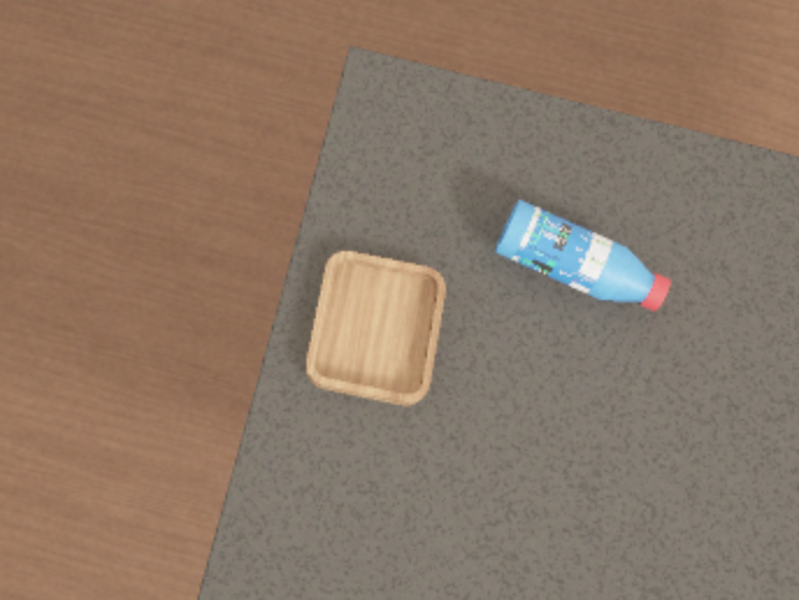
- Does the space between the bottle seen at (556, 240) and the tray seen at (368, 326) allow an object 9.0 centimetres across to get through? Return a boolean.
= false
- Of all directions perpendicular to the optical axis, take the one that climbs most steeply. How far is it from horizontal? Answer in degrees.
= 16
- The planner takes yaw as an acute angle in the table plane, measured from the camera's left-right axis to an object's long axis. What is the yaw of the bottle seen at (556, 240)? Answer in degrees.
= 24
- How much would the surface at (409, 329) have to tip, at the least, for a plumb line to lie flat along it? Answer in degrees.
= 90
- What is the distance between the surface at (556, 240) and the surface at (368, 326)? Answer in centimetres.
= 17.5
